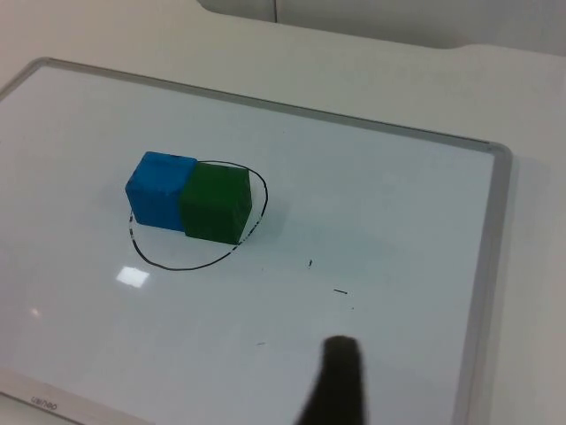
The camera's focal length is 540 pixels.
I'm checking: the surface at [482, 125] further than 30 cm from the camera? (yes/no)
Yes.

Quick one: depth of the surface at [84, 405] in centimeters? Answer in a sentence.
The distance between the camera and the surface at [84, 405] comes out to 37.8 cm.

Of the two, the surface at [46, 105] and the surface at [432, 186], which is closest to the camera? Answer in a sentence.
In the comparison between the surface at [46, 105] and the surface at [432, 186], the closer to the camera is the surface at [432, 186].

Compute the depth of the surface at [141, 373] in camera coordinates. Use centimeters. Answer in a sentence.
In this image, the depth of the surface at [141, 373] is roughly 39.3 cm.

